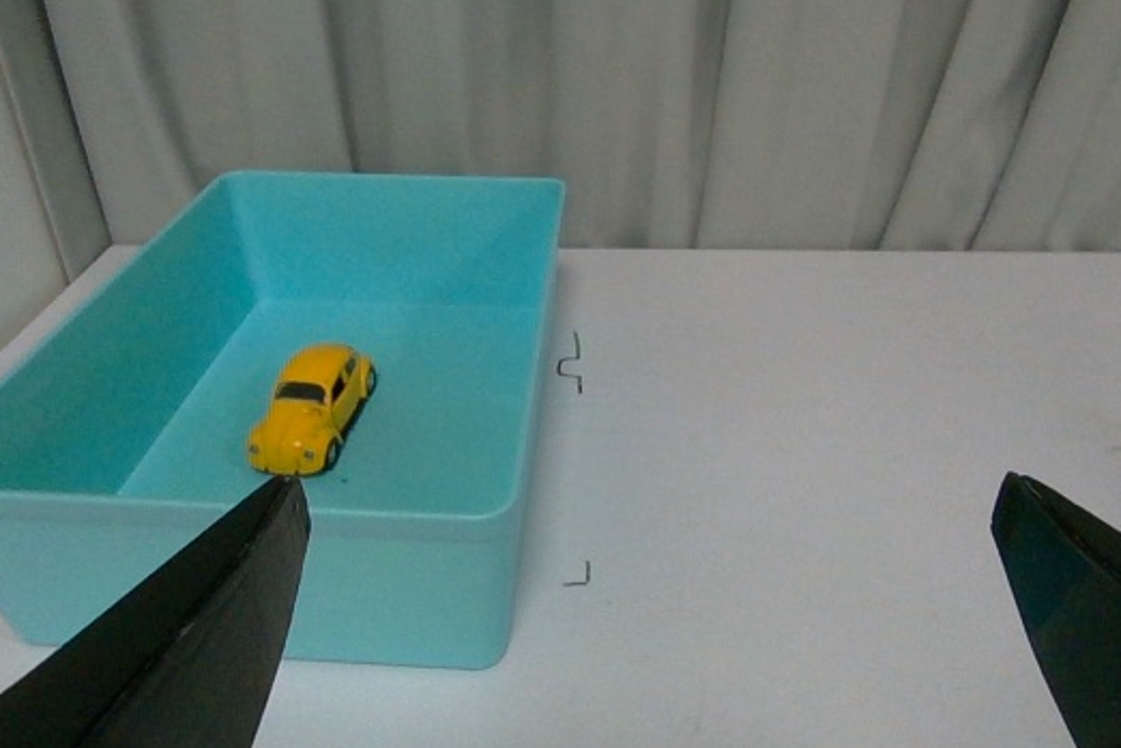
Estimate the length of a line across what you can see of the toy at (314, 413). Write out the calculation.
True span ~ 4.4 cm
Endpoints: (274, 393), (347, 430)
Span in the image = sqrt((347 - 274)**2 + (430 - 393)**2) = 82 px
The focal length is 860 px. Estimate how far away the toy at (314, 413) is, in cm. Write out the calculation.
Distance = focal length * true span / span in the image = 860 * 4.4 / 82 = 46.1 cm
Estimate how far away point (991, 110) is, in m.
0.607
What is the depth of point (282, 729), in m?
0.348
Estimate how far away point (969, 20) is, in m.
0.570
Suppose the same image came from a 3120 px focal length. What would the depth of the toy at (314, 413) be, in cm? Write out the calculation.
Distance = focal length * true span / span in the image = 3120 * 4.4 / 82 = 167.4 cm
